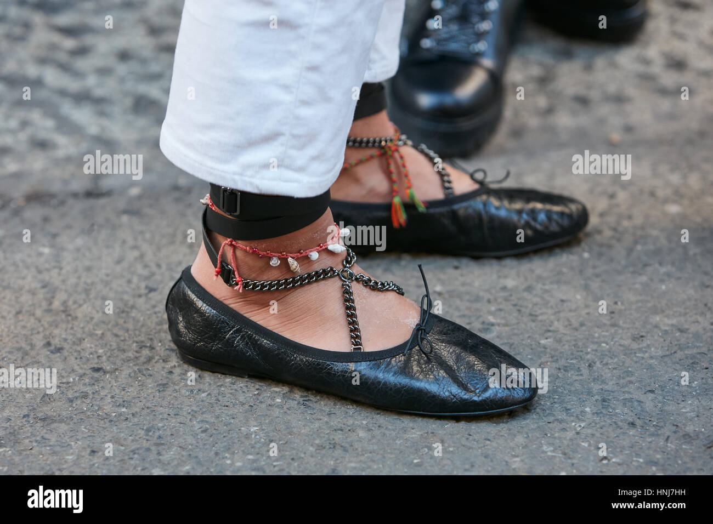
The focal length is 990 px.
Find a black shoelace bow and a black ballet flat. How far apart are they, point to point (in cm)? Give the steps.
Black shoelace bow: pixel (423, 322), depth ≈ 63.6 cm
Black ballet flat: pixel (357, 371), depth ≈ 61.9 cm
Gap across the image ≈ 5.2 cm
Depth gap = 63.6 - 61.9 = 1.7 cm
Distance = √(gap across the image² + depth gap²) = √(5.2² + 1.7²) = 5.5 cm
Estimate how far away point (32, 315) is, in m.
0.734
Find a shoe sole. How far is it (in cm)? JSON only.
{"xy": [245, 374], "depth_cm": 65.5}
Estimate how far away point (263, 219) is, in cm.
59.8
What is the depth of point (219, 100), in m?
0.539
